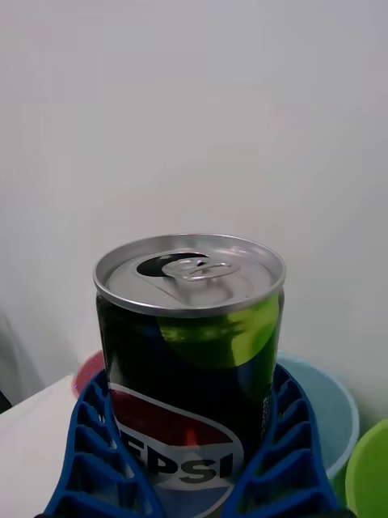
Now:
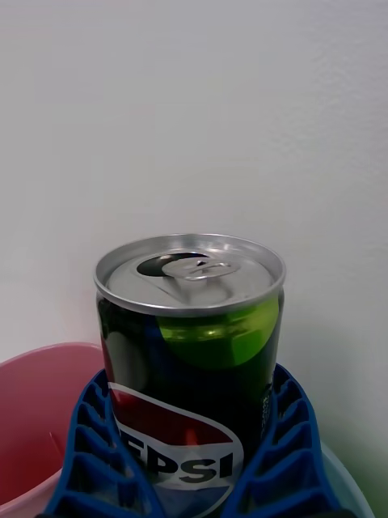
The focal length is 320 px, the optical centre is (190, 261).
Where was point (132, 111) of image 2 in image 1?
[214, 177]
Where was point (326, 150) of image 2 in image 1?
[322, 197]
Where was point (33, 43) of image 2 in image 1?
[156, 140]
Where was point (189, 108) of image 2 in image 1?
[247, 175]
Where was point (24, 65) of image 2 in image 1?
[149, 152]
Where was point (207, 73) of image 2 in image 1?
[257, 157]
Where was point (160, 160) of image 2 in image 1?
[230, 204]
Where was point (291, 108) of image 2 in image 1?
[302, 175]
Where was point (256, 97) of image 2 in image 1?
[283, 170]
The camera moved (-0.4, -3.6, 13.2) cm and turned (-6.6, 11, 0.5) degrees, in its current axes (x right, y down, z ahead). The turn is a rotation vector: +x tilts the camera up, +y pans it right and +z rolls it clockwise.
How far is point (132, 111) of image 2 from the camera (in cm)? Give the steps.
Match in image 1: (214, 177)
Lens distortion: small
Without the rotation = (214, 177) rotated by (6.6, -11, -0.5) degrees = (151, 136)
Disparity in y = 136 - 111 = 25 px
Pixels from centre = 136 - 261 = -125 px
Depth = (focal length · move down - pixels from centre · move ahead) / disparity = (320 · (-3.6) - (-125) · 13.2) / 25 = (-1152 - (-1650)) / 25 = 498 / 25 = 19.9 cm
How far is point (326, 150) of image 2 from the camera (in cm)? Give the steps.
Match in image 1: (322, 197)
Lens distortion: small
Without the rotation = (322, 197) rotated by (6.6, -11, -0.5) degrees = (257, 162)
Disparity in x = 257 - 326 = -69 px
Pixels from centre = 257 - 190 = 67 px
Depth = (focal length · move right - pixels from centre · move ahead) / disparity = (320 · (-0.4) - 67 · 13.2) / (-69) = (-128 - 884.4) / (-69) = -1012.4 / (-69) = 14.7 cm
